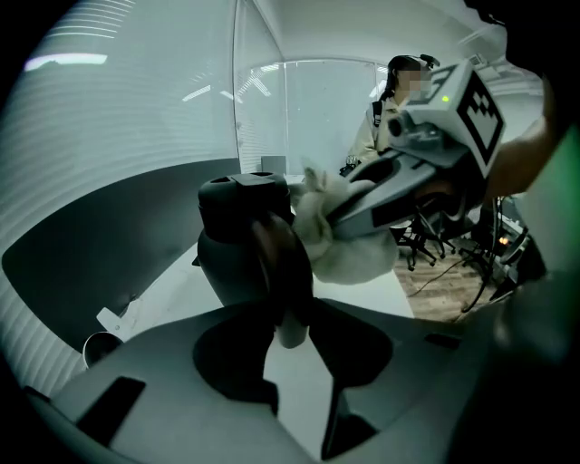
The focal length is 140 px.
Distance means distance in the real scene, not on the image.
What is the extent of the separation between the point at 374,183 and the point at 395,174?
0.066ft

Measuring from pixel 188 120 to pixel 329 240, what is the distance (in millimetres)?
593

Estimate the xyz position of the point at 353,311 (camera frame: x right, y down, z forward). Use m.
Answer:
(0.034, 0.041, 0.062)

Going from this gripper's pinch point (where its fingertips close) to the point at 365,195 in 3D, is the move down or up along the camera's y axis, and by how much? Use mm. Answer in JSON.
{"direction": "up", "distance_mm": 85}

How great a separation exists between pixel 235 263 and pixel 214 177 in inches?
19.20

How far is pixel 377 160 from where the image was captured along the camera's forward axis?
0.124 m

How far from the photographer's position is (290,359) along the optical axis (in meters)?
0.153

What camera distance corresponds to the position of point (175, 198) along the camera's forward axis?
318mm

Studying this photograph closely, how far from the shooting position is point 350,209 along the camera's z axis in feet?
0.347

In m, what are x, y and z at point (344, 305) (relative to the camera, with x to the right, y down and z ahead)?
(0.032, 0.042, 0.070)

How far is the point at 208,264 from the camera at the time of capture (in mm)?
130

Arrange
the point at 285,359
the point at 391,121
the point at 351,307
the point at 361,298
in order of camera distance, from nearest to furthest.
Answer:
the point at 351,307
the point at 391,121
the point at 285,359
the point at 361,298

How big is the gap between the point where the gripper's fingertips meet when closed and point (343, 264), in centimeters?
4.7

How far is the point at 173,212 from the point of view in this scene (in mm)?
319

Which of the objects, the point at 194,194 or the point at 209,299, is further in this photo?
the point at 194,194

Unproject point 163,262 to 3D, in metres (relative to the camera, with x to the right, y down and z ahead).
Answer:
(-0.349, 0.083, 0.295)

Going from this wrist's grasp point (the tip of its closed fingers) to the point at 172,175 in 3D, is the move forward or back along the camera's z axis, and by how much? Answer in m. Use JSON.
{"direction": "forward", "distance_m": 0.183}

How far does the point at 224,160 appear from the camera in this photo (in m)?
0.512

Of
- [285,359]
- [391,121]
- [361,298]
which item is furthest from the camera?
[361,298]

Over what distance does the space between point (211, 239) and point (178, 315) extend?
0.222m

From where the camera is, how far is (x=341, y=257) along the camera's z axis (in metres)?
0.116

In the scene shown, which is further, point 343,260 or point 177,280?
point 177,280

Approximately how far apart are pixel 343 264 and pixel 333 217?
43 millimetres

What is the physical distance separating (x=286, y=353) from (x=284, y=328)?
133mm

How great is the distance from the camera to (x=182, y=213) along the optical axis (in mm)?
354

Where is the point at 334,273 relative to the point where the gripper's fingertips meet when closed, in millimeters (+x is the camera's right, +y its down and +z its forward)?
(33, -16, 9)
